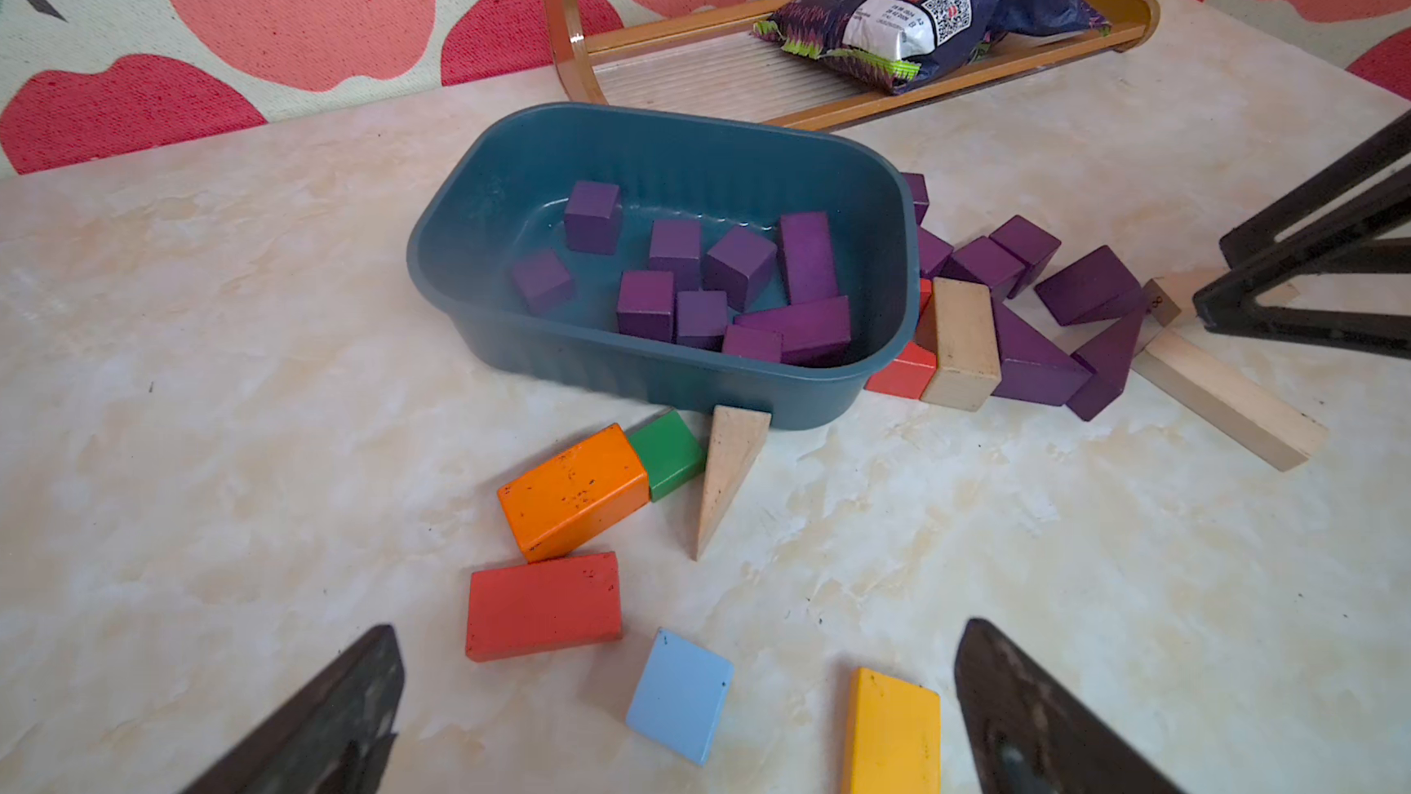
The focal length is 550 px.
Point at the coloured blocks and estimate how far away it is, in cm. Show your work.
Pixel: (571, 490)
Endpoints: (512, 532), (640, 460)
Apparent span = √((640 - 512)² + (532 - 460)²) = 147 px
Physical span ≈ 5.8 cm
Depth = focal length × physical span / apparent span = 550 × 5.8 / 147 = 21.7 cm
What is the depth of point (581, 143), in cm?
35.1
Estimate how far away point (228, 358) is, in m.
0.309
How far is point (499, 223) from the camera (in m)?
0.344
